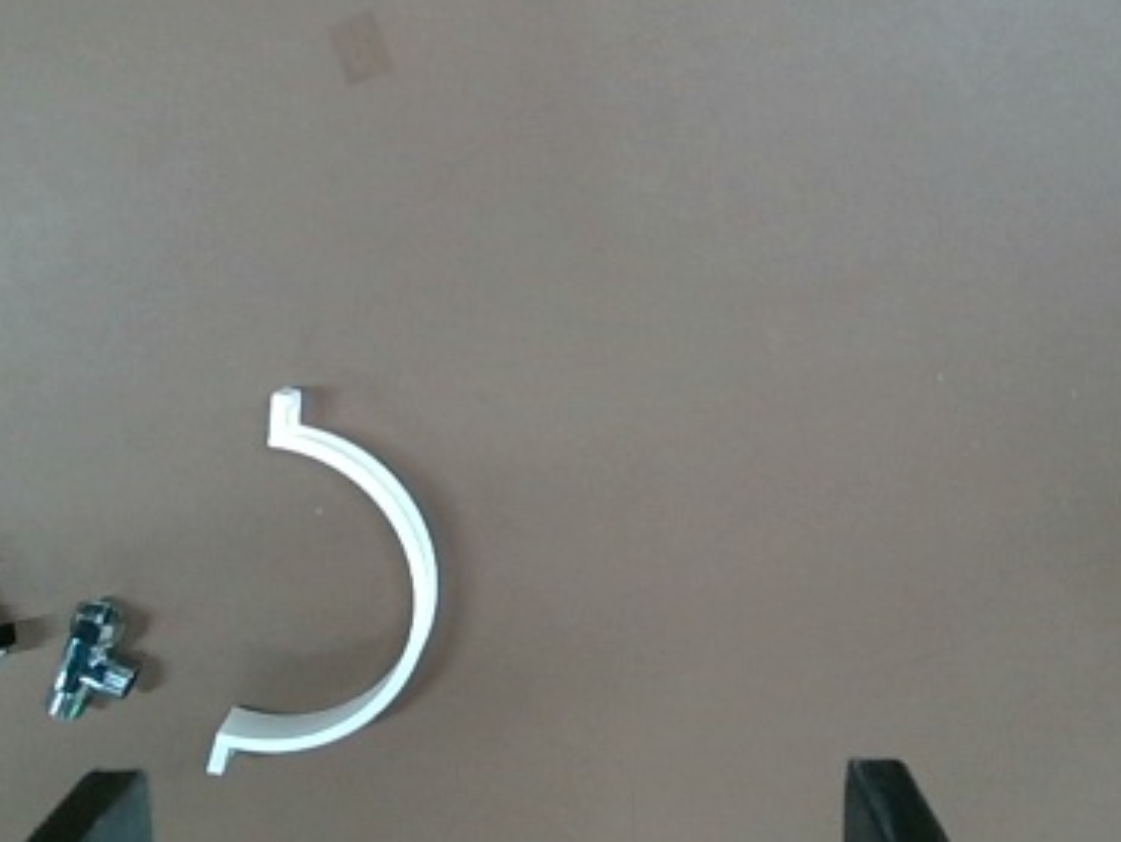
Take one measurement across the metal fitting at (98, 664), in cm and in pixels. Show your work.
Real span: about 5.5 cm
Endpoints: (86, 708), (117, 603)
Span in the image = sqrt((117 - 86)^2 + (708 - 603)^2) = 109 px
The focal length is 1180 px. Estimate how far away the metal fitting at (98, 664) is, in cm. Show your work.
Depth = focal length * real span / span in the image = 1180 * 5.5 / 109 = 59.5 cm
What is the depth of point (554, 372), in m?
0.565
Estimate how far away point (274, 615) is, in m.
0.586
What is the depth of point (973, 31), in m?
0.537
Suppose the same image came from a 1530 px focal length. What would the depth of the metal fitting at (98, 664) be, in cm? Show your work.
Depth = focal length * real span / span in the image = 1530 * 5.5 / 109 = 77.2 cm
